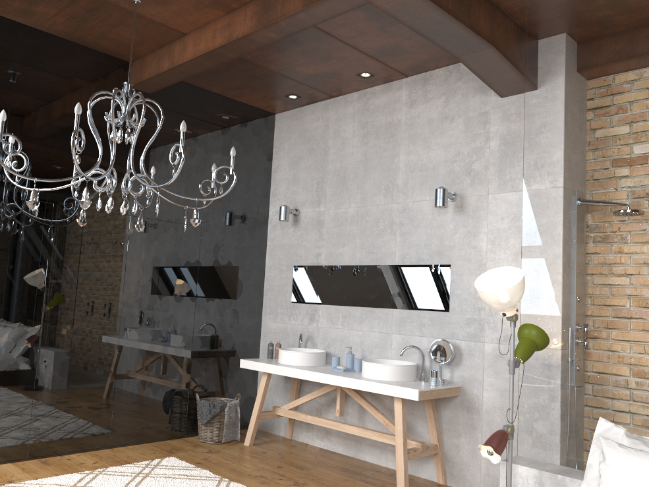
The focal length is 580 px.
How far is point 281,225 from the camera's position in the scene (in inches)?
242

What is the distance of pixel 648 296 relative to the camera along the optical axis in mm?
3076

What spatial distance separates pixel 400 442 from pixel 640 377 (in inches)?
69.1

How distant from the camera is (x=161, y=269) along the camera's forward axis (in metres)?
5.36

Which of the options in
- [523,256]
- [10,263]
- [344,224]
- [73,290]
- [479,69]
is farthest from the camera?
[344,224]

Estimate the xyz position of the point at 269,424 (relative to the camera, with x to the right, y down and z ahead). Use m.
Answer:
(-0.55, 1.84, 5.92)

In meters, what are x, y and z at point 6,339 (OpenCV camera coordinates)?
(-2.40, 0.72, 4.41)

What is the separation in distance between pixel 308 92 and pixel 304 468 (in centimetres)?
343

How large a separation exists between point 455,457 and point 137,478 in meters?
2.35

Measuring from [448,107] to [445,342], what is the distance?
193cm

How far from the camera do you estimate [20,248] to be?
450cm

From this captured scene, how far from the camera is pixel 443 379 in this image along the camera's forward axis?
4.50m

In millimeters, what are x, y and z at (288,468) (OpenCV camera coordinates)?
(-290, 1799, 4681)

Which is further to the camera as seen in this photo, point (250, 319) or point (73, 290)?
point (250, 319)

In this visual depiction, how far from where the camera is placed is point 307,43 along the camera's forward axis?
4.63 meters

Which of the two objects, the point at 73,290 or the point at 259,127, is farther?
the point at 259,127

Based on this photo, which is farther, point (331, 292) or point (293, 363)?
point (331, 292)

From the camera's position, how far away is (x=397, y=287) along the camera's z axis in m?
4.99

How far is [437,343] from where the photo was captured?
14.9 feet

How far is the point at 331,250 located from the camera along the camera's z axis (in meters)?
5.59

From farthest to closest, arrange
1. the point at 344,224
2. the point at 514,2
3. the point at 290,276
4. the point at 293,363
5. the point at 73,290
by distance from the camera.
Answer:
the point at 290,276 → the point at 344,224 → the point at 293,363 → the point at 73,290 → the point at 514,2

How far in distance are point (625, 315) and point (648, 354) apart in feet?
0.73

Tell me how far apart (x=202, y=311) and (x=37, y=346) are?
1.54 meters
